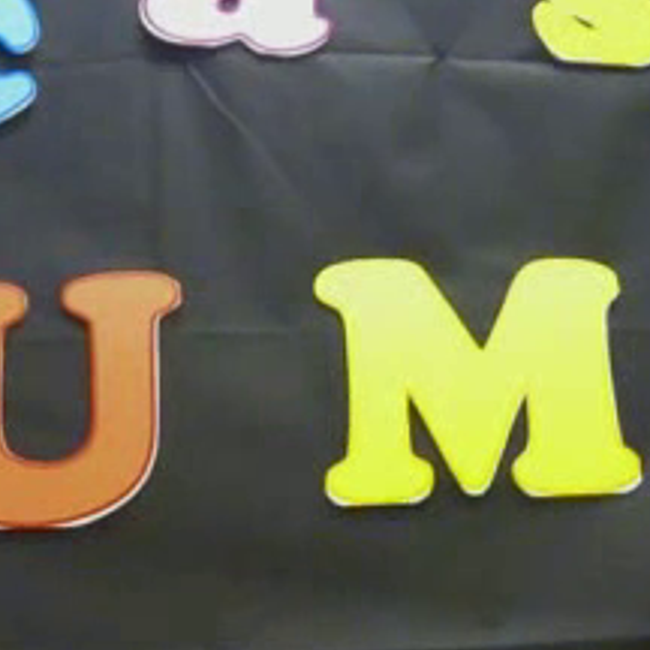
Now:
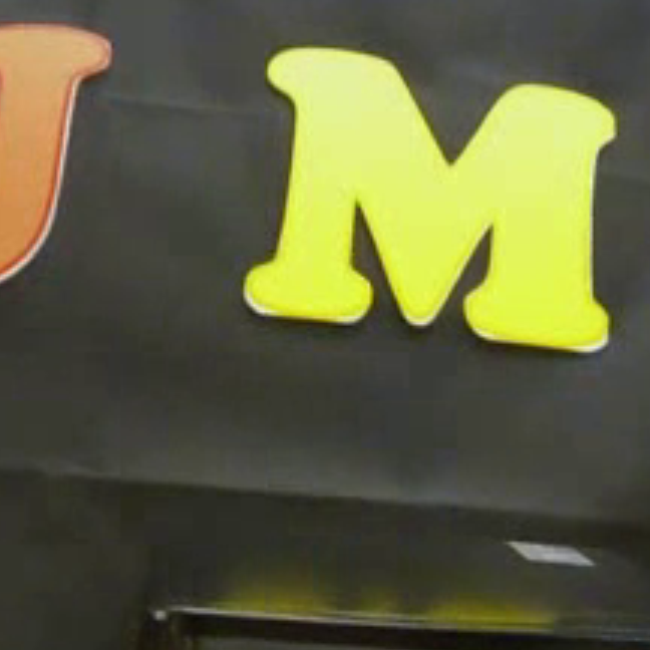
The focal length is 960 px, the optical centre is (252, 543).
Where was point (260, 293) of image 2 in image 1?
[339, 488]
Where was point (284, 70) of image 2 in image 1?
[328, 285]
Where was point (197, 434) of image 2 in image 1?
[306, 608]
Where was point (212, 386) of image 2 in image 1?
[311, 571]
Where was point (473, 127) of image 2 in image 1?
[496, 309]
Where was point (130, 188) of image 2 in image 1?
[217, 409]
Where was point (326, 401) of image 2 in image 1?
[409, 570]
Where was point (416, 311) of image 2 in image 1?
[473, 482]
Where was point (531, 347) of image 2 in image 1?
[575, 497]
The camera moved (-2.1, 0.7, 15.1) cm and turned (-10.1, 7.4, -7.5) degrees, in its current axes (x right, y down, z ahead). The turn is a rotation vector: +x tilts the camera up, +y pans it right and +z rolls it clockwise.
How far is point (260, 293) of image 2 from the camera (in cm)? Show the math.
In image 1: (339, 488)
Lens distortion: too large to triangulate
Estimated depth ≈ 76.3 cm
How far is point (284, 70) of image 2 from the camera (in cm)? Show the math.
In image 1: (328, 285)
Lens distortion: too large to triangulate
Estimated depth ≈ 73.0 cm
